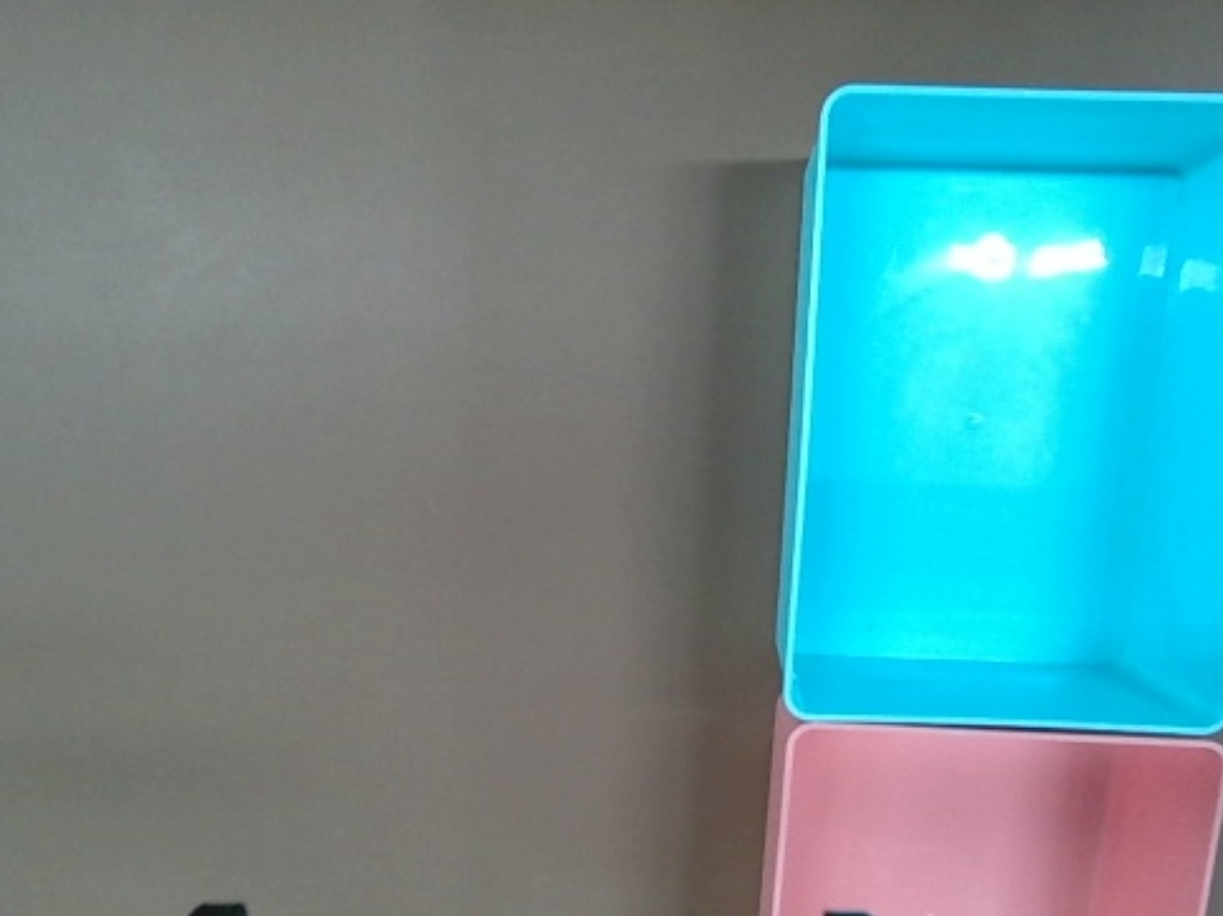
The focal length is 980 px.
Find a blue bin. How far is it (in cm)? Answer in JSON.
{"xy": [1045, 298], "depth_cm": 57.6}
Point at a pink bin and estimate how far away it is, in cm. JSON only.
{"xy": [1030, 869], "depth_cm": 63.6}
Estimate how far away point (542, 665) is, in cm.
62.5
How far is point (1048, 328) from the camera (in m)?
0.579
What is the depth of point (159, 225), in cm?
58.3
